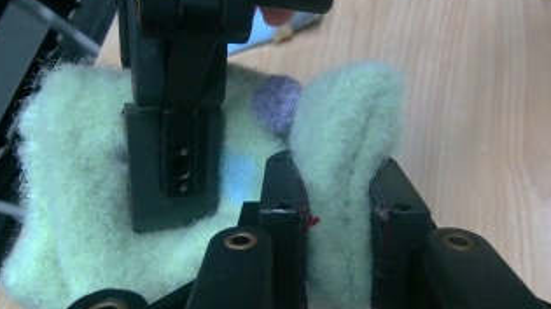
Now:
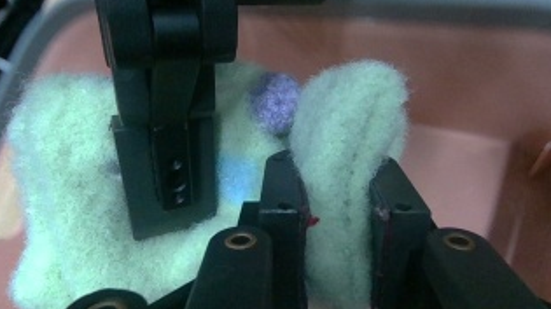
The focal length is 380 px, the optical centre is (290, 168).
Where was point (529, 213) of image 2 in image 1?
out of view
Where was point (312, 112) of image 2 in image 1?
moved
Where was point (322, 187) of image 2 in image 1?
moved
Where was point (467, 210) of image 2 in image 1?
out of view
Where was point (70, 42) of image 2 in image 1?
out of view
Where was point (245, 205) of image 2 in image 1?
on the gripper
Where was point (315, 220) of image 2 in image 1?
moved
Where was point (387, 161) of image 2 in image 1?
on the gripper
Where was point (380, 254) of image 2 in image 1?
on the gripper
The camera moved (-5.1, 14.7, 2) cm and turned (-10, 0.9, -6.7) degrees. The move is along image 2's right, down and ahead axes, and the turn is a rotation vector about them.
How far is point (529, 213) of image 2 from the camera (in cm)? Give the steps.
Match in image 1: out of view, so can't triangulate
Depth ≈ 15.5 cm
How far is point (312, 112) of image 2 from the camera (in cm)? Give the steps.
Match in image 1: it moved, so can't triangulate
Depth ≈ 9.6 cm
